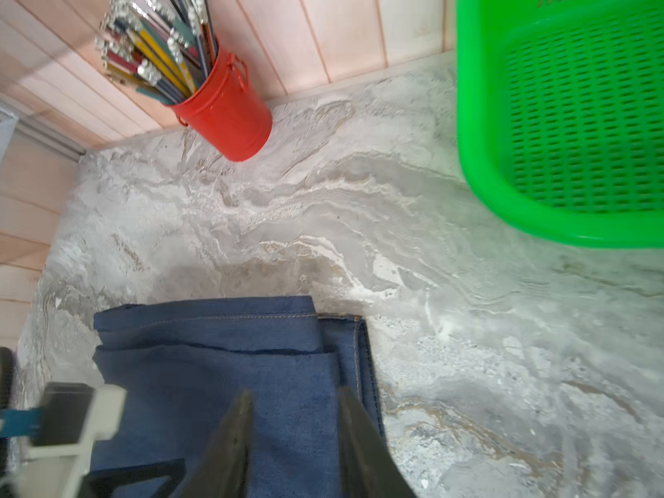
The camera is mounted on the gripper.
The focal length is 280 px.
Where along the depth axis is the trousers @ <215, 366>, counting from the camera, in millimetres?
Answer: 265 millimetres.
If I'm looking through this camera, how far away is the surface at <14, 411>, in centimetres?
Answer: 14.6 centimetres.
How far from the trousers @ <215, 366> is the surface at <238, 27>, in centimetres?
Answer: 37.2 centimetres.
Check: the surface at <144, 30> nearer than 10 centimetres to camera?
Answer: Nope.
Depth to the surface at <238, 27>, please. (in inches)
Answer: 12.9 inches.
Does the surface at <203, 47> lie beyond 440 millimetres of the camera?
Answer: Nope.
